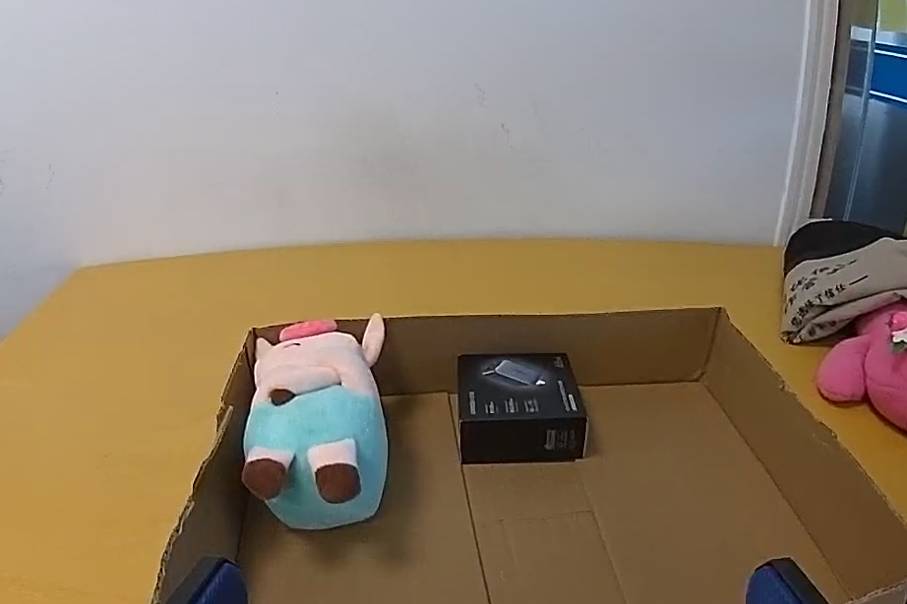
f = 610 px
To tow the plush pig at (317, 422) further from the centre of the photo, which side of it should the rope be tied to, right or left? Left
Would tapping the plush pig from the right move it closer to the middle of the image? No
